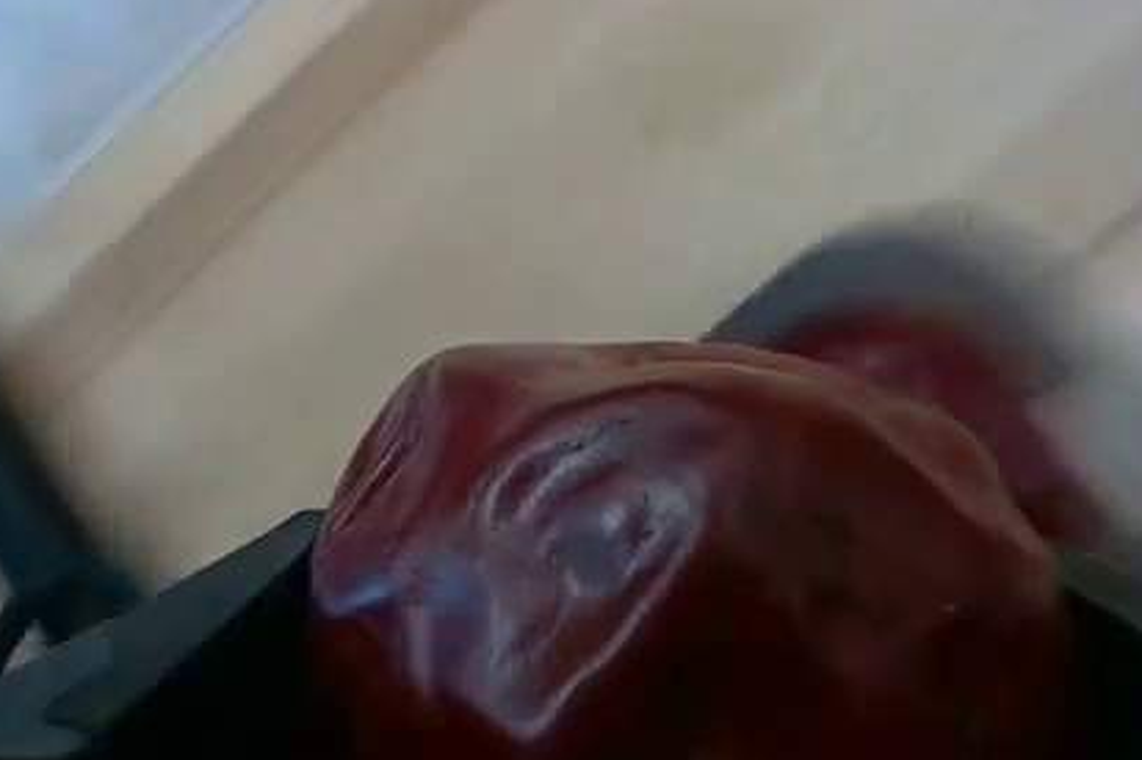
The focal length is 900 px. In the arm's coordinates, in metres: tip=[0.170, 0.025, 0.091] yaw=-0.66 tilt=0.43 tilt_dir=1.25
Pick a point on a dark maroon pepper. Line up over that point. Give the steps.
Dark maroon pepper: pixel (681, 612)
Going straight down, the gripper lands at: (646, 552)
Offset right in the picture ≈ 0.006 m
Offset up in the picture ≈ 0.001 m
Picture right, in the arm's axes = (cos(yaw), sin(yaw)) = (cos(-0.66), sin(-0.66)) = (0.790, -0.613)
Picture up, in the arm's axes = (-sin(yaw), cos(yaw)) = (0.613, 0.790)
Move = offset right × picture right + offset up × picture up = 0.006 × (0.790, -0.613) + 0.001 × (0.613, 0.790) = (0.005, -0.003) m
Target = tip + move = (0.170, 0.025) + (0.005, -0.003) = (0.175, 0.022) m
Distance to move = √(0.005² + (-0.003)²) = 0.006 m
Lined up already (within 0.02 m)? 0.006 < 0.02, so yes
